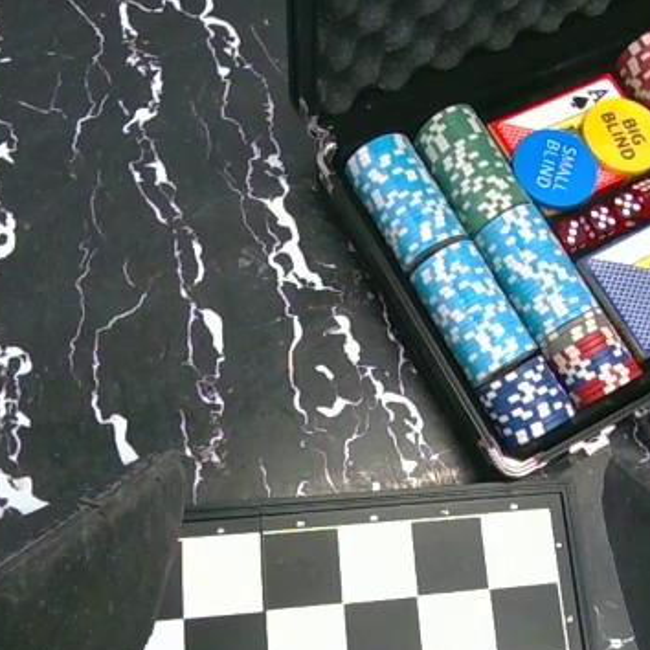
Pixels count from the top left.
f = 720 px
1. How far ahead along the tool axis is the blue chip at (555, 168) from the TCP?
Still 27.5 centimetres.
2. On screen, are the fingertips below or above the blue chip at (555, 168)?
In the photo, the fingertips are below the blue chip at (555, 168).
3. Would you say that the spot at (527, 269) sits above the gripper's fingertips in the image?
Yes.
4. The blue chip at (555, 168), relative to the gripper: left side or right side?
Right, I think.
